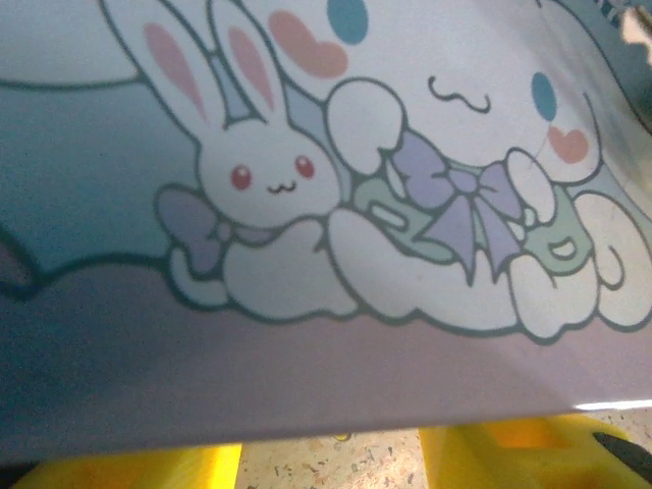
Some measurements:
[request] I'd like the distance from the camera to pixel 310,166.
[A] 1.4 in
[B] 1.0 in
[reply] [A] 1.4 in
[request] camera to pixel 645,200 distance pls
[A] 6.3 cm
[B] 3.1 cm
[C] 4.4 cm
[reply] [A] 6.3 cm
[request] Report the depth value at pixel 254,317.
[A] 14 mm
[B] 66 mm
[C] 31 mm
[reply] [C] 31 mm
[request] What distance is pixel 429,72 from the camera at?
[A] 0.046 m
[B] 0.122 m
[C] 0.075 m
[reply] [A] 0.046 m
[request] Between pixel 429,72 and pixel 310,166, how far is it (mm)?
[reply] 21 mm
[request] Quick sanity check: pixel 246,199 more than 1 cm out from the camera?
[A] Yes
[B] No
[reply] [A] Yes
